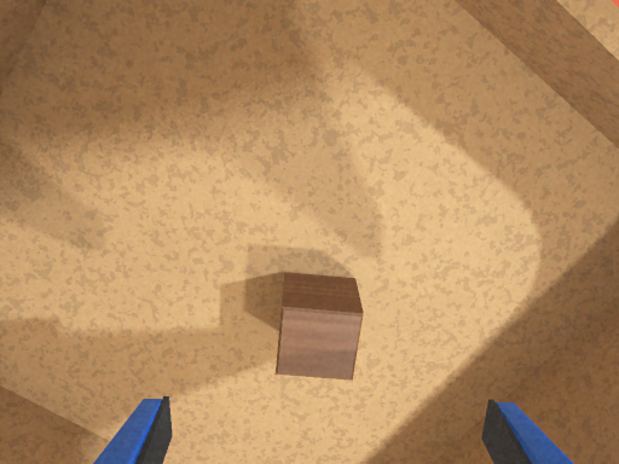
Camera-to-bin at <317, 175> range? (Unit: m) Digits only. 0.167
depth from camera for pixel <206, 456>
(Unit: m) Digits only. 0.214
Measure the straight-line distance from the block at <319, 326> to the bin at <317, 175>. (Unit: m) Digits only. 0.053
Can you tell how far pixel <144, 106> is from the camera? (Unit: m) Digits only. 0.158
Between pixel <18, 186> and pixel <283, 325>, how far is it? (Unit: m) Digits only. 0.108
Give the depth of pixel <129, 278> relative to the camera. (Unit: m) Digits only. 0.181
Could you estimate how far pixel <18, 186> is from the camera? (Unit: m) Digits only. 0.168
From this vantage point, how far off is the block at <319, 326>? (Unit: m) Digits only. 0.157
